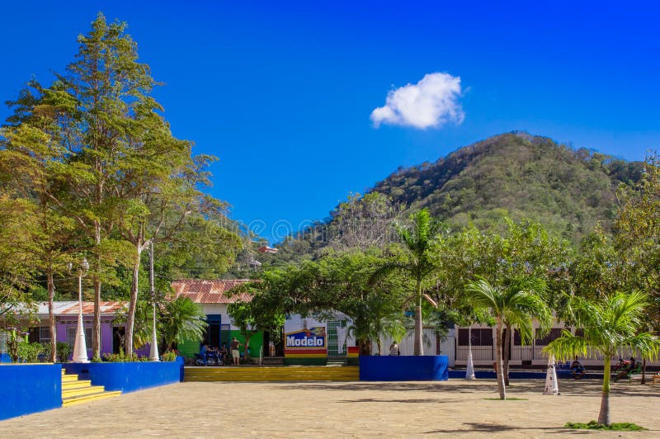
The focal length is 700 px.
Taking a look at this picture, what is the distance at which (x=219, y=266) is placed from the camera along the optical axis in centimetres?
2653

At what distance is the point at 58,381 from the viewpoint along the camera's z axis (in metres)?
14.9

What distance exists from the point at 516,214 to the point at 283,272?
43.6 m

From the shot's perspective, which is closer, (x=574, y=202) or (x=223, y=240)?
(x=223, y=240)

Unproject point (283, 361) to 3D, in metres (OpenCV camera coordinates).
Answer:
(-2.47, 7.49, 36.91)

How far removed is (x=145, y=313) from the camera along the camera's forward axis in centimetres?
3309

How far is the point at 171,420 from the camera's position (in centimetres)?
1209

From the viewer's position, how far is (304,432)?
10266 mm

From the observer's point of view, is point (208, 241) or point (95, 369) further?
point (208, 241)

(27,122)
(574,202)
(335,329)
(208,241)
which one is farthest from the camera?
(574,202)

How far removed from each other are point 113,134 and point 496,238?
13257mm

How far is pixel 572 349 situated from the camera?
11273 mm

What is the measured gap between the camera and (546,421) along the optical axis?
39.4ft

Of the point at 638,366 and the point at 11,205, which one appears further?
the point at 638,366

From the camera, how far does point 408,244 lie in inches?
1041

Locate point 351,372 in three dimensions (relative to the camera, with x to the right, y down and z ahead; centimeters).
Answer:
(87, 632, 2878)

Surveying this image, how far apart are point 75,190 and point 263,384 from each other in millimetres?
9795

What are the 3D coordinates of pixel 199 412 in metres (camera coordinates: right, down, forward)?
(-2.59, 3.81, 13.79)

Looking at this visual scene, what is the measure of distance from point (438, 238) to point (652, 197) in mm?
7335

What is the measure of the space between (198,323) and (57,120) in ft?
46.4

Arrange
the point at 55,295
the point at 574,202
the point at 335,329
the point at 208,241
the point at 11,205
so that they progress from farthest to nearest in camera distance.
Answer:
the point at 574,202 > the point at 55,295 > the point at 335,329 > the point at 208,241 > the point at 11,205

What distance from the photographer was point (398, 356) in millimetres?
27609

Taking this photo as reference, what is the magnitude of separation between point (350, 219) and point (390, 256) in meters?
34.1
